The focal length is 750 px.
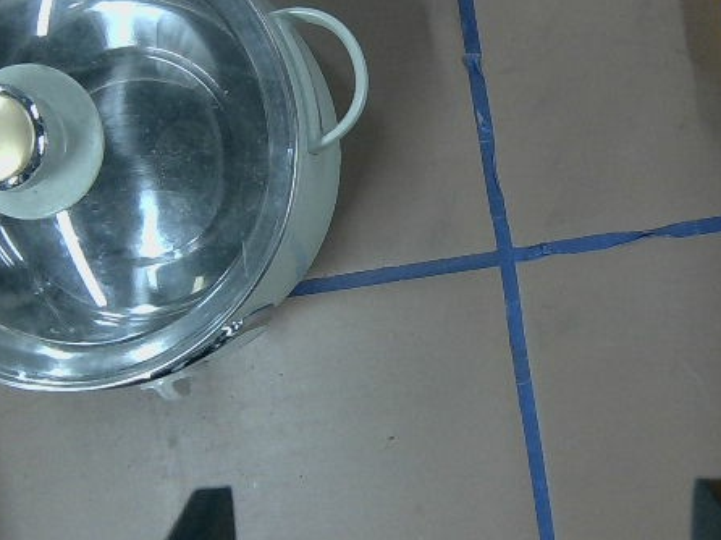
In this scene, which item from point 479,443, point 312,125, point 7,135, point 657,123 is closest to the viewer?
point 7,135

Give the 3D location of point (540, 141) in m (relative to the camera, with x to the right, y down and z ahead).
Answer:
(0.117, -0.084, 0.476)

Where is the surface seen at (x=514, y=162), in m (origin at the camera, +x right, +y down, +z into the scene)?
(0.101, -0.070, 0.480)

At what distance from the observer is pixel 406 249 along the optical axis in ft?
1.63

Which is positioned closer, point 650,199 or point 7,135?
point 7,135

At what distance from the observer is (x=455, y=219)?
48.9 cm

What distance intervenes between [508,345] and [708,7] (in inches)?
9.95

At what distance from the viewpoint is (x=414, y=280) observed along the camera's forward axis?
497mm

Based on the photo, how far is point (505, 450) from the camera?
19.73 inches

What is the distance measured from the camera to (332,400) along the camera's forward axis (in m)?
0.51

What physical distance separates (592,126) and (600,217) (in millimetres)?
59

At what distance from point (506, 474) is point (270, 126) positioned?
28.3 centimetres

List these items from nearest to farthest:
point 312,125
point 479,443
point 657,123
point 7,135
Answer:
point 7,135, point 312,125, point 657,123, point 479,443

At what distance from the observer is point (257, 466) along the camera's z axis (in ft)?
1.72

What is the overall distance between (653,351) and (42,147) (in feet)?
1.24

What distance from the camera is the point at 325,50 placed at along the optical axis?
0.49m

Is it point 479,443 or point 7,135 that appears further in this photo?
point 479,443

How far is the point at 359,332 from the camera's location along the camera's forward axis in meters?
0.51

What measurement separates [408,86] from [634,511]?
319 mm

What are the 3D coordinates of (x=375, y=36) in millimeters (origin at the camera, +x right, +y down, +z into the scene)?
(10, -153, 483)

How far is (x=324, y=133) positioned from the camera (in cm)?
40.3

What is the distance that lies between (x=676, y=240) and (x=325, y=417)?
260 mm

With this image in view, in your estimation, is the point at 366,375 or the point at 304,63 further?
the point at 366,375
